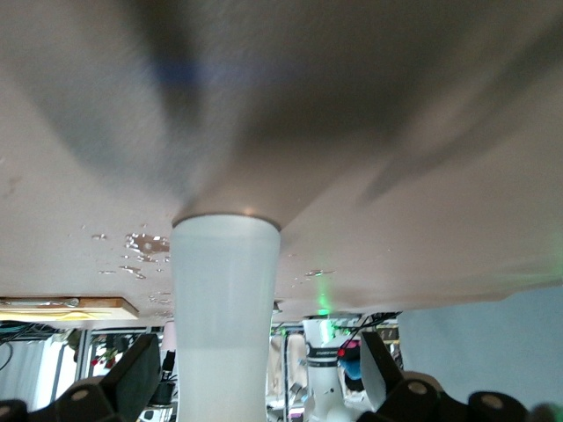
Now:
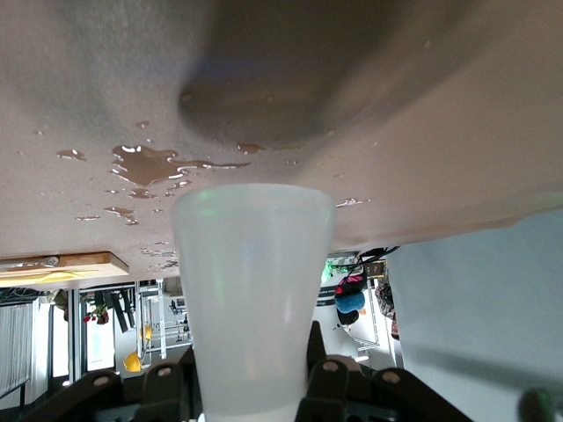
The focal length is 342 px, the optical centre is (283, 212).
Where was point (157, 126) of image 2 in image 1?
[153, 226]
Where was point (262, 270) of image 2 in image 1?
[201, 324]
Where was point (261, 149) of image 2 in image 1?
hidden
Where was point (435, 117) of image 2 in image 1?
[342, 226]
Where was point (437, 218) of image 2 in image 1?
[417, 288]
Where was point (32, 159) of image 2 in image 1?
[75, 238]
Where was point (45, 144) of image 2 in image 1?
[85, 232]
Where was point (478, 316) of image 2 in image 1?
hidden
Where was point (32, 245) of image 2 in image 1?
[60, 288]
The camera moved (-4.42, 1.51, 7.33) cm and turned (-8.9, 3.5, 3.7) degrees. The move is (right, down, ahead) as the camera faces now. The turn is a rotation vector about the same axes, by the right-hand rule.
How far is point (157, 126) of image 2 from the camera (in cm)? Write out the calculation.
Match in image 1: (153, 226)
Lens distortion: small
Corrected for the turn = (153, 226) rotated by (8.9, -3.5, -3.7) degrees = (127, 182)
Disparity in y = 182 - 126 = 56 px
Pixels from centre = 182 - 212 = -30 px
Depth = (focal length * move down - pixels from centre * move ahead) / disparity = (342 * 1.51 - (-30) * 7.33) / 56 = (516.42 - (-219.9)) / 56 = 736.32 / 56 = 13.1 cm
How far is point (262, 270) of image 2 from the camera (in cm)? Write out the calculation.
Match in image 1: (201, 324)
Lens distortion: small
Corrected for the turn = (201, 324) rotated by (8.9, -3.5, -3.7) degrees = (188, 274)
Disparity in x = 188 - 262 = -74 px
Pixels from centre = 188 - 283 = -95 px
Depth = (focal length * move right - pixels from centre * move ahead) / disparity = (342 * (-4.42) - (-95) * 7.33) / (-74) = (-1511.64 - (-696.35)) / (-74) = -815.29 / (-74) = 11.0 cm
